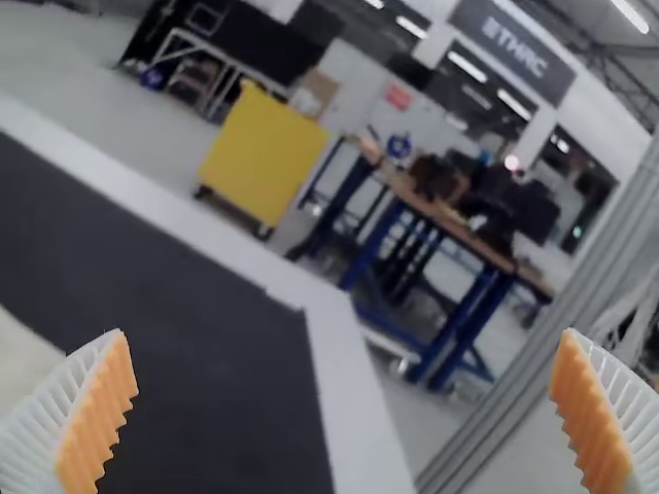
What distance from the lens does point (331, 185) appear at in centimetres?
554.1

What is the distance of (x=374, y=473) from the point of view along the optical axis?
2.038 ft

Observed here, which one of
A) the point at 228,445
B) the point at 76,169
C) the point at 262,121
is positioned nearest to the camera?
the point at 228,445

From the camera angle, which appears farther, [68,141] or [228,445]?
[68,141]

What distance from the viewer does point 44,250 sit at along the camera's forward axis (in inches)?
23.71

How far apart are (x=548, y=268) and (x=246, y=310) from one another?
291.9cm

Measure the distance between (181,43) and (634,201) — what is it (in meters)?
5.92

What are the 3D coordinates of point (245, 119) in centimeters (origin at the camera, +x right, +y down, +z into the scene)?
(-61.0, -92.9, 365.0)

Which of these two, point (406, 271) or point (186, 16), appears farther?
point (186, 16)

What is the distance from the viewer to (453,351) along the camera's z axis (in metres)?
3.33

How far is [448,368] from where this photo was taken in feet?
10.80

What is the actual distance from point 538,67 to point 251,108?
350.9 centimetres

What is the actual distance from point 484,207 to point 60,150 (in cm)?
279.9

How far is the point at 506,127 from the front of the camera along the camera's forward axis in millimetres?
5670

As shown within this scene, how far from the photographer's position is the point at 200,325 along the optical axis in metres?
0.70

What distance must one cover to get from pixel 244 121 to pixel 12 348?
3.40 m

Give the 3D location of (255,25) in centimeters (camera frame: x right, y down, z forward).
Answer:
(-90.0, -259.2, 574.4)

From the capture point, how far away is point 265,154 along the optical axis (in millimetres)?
3696

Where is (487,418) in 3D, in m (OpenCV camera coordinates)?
(0.284, 0.301, 1.005)

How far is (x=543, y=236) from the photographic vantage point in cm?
337.0

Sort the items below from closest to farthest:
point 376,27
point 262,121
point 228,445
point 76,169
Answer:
point 228,445 < point 76,169 < point 262,121 < point 376,27

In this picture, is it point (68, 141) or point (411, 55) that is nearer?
point (68, 141)

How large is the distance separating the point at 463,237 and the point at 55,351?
277.1cm
